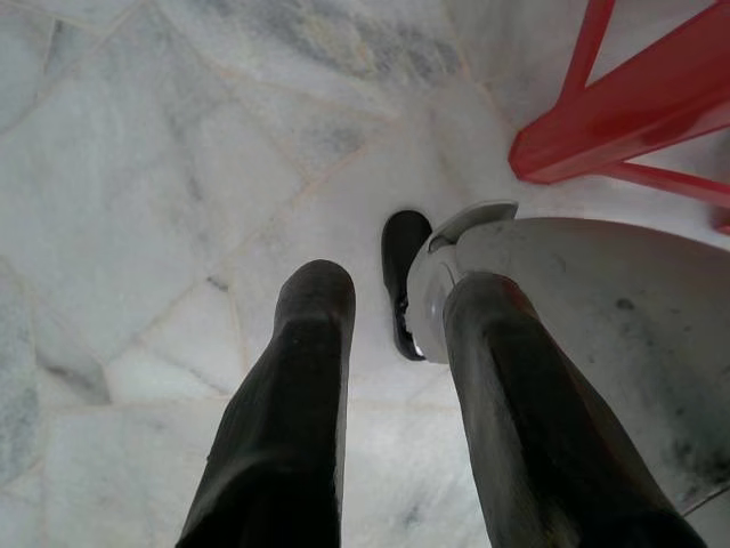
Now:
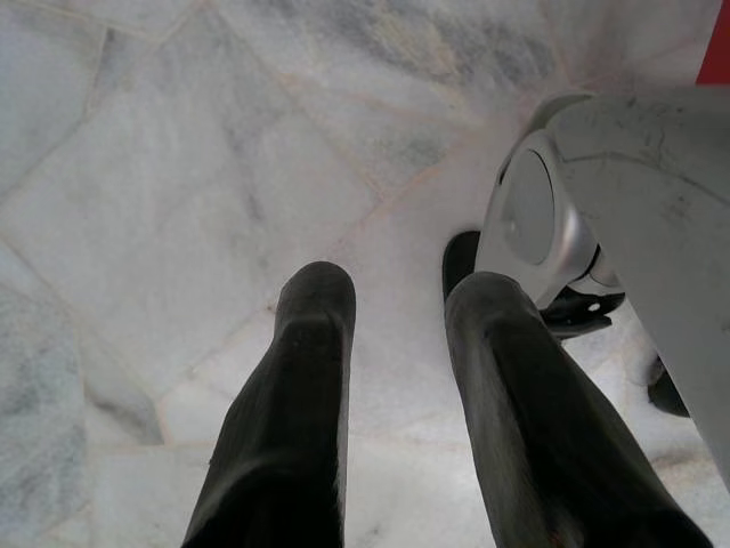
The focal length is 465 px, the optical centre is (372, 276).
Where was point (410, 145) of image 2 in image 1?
[334, 133]
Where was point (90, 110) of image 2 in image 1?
[40, 95]
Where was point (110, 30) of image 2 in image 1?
[58, 22]
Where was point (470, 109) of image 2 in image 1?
[387, 102]
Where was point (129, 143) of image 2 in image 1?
[78, 127]
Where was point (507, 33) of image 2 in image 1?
[419, 36]
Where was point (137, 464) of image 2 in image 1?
[86, 423]
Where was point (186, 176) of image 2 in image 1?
[131, 158]
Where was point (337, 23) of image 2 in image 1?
[268, 22]
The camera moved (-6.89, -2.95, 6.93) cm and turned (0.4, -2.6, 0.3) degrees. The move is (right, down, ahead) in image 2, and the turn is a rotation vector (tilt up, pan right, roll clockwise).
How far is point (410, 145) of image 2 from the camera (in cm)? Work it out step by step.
Same point in image 1: (334, 133)
Lens distortion: small
Corrected for the turn = (334, 133) rotated by (-0.4, 2.6, -0.3) degrees = (355, 137)
Shift in x = 355 - 410 = -55 px
Pixels from centre = 355 - 372 = -17 px
Depth = (focal length * move right - pixels from centre * move ahead) / shift = (465 * (-6.89) - (-17) * 6.93) / (-55) = (-3203.85 - (-117.81)) / (-55) = -3086.04 / (-55) = 56.1 cm
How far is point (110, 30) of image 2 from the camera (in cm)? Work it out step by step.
Same point in image 1: (58, 22)
Lens distortion: small
Corrected for the turn = (58, 22) rotated by (-0.4, 2.6, -0.3) degrees = (88, 35)
Shift in x = 88 - 110 = -22 px
Pixels from centre = 88 - 372 = -284 px
Depth = (focal length * move right - pixels from centre * move ahead) / shift = (465 * (-6.89) - (-284) * 6.93) / (-22) = (-3203.85 - (-1968.12)) / (-22) = -1235.73 / (-22) = 56.2 cm
